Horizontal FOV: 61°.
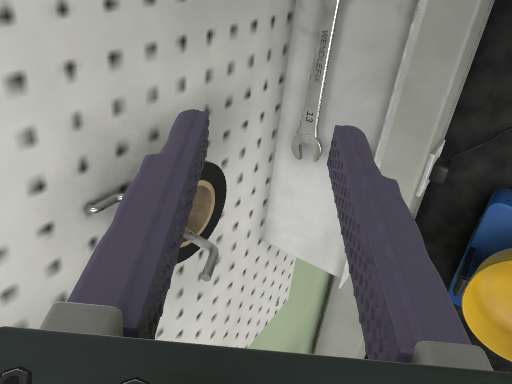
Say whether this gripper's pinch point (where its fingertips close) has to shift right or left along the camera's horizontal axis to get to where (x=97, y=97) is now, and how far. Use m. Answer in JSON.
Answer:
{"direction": "left", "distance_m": 0.083}

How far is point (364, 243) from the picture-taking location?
0.11m

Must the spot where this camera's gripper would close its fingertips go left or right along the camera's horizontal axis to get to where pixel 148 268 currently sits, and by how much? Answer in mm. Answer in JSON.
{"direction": "left", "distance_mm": 27}

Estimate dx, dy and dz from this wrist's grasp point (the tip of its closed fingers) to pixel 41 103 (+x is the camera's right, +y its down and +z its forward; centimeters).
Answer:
(-9.9, -1.8, 2.5)

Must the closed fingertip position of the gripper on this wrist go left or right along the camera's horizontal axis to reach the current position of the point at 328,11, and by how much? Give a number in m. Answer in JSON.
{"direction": "right", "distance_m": 0.049}

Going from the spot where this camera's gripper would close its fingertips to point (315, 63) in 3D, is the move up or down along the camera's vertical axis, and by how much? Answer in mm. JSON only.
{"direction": "up", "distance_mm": 83}

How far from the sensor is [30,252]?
0.22 meters

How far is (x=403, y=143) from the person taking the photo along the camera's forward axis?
722 millimetres

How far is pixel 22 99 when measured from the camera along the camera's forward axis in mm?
184

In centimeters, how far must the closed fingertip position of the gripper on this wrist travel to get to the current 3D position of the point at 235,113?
17.0

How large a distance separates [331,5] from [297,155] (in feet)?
0.42

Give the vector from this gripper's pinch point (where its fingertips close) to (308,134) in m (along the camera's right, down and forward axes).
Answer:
(0.041, -0.030, 0.215)

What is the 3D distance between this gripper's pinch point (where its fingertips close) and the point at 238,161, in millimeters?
198

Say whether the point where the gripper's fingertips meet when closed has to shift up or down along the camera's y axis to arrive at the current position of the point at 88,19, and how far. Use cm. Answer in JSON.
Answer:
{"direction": "up", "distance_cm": 5.7}

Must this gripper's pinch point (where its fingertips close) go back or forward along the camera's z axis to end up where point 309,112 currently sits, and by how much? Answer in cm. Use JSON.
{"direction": "forward", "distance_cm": 20.6}

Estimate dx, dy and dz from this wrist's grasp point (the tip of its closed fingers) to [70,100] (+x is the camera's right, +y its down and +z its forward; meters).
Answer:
(-0.091, -0.022, 0.037)

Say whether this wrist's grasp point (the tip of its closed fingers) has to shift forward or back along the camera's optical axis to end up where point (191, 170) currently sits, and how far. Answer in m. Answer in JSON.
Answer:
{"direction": "back", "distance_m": 0.038}

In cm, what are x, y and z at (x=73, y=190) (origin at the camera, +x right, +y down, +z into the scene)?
(-9.4, -0.1, 22.5)
